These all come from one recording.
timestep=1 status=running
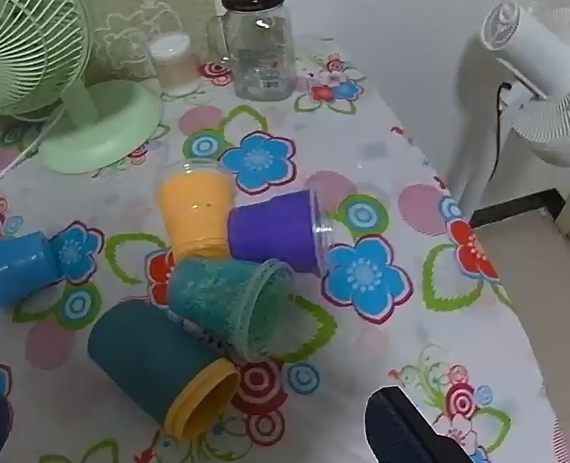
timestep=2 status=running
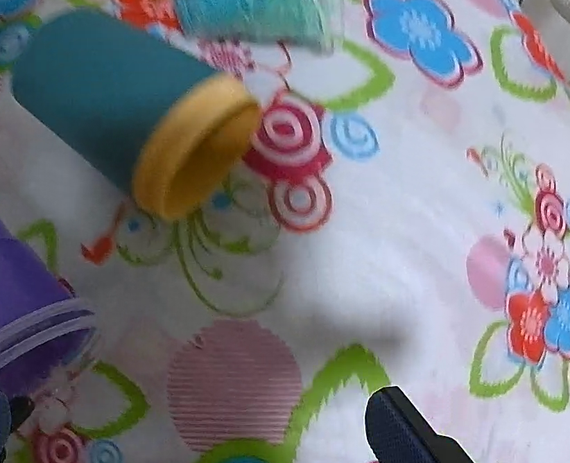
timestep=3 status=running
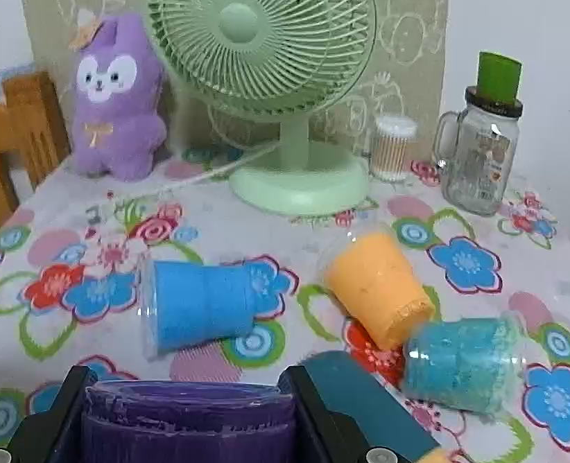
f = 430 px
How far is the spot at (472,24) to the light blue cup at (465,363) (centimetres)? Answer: Roughly 46 cm.
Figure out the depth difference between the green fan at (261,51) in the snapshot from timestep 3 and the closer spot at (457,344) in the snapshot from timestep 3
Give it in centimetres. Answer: By about 8 cm.
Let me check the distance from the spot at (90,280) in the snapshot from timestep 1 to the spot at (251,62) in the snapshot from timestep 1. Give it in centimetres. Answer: The distance is about 30 cm.
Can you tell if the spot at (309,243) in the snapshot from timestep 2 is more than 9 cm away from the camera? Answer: Yes.
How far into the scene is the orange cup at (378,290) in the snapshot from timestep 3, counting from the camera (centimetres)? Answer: Roughly 31 cm.
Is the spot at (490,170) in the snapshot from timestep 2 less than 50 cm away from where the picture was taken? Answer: Yes.
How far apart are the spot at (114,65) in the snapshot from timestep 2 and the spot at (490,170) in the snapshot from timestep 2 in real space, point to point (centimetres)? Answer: Straight line: 20 cm.
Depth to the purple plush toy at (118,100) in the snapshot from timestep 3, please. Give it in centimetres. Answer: That's 48 cm.
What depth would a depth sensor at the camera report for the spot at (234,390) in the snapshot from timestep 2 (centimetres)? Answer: Approximately 17 cm.
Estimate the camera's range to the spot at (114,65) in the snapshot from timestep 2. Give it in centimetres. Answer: Close to 15 cm.
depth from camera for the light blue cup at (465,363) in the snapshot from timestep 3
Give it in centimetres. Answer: About 25 cm.
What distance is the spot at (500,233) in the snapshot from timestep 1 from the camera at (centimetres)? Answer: Maybe 125 cm.
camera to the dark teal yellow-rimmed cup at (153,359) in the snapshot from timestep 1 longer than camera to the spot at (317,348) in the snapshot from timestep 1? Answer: No.
